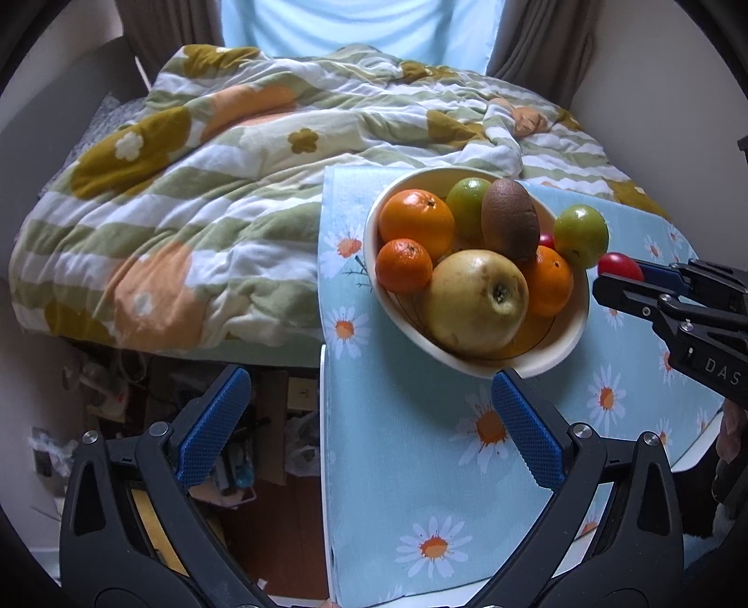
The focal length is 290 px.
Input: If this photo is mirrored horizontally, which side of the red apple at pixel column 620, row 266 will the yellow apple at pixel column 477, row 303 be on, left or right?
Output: Right.
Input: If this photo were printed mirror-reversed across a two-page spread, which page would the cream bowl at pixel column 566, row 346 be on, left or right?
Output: Left.
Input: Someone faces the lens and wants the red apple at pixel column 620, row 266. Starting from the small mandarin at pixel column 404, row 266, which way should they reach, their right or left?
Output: Left.
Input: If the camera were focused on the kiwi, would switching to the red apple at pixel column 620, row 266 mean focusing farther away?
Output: No.
